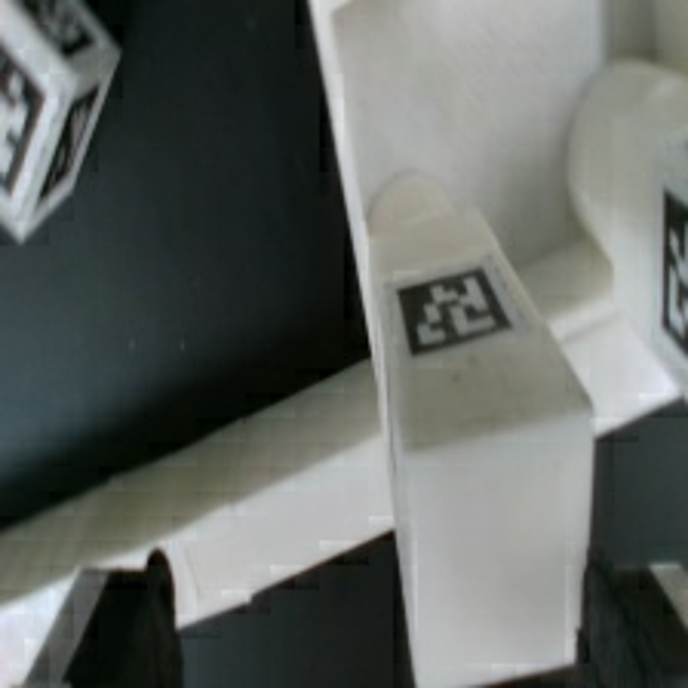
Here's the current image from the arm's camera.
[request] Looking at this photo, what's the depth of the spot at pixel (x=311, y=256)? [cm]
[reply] 16.2 cm.
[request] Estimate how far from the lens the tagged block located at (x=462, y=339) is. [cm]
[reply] 9.3 cm.
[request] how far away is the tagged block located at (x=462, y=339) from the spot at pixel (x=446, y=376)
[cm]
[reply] 0.8 cm.
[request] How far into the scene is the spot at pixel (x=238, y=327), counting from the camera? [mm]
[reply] 166 mm.
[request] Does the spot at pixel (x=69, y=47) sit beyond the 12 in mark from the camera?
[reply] No.
